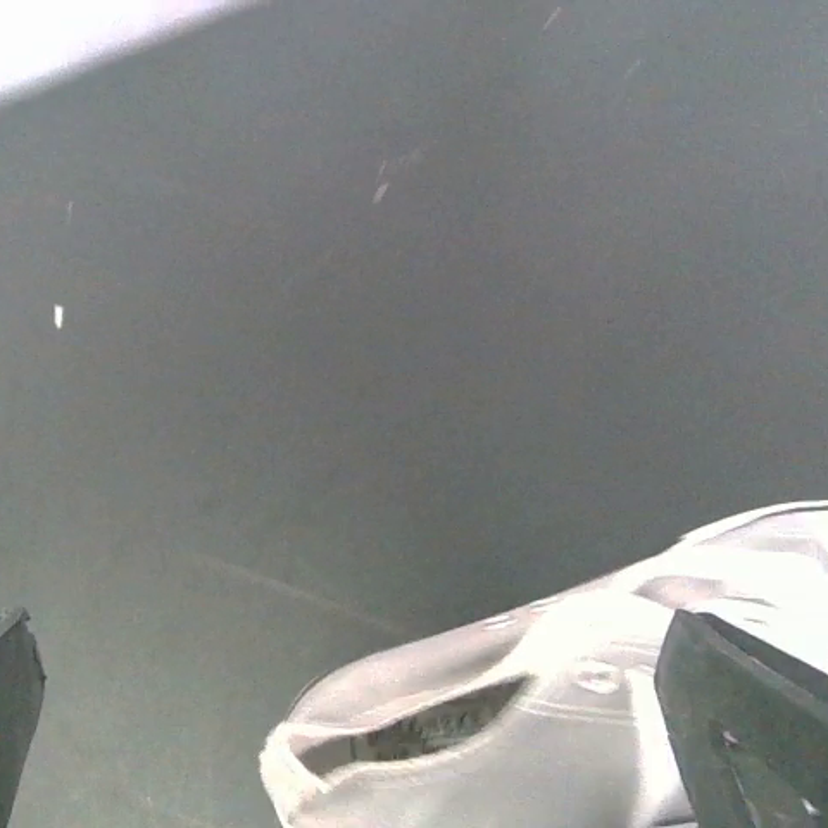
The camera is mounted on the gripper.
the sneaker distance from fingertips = 0.214 m.
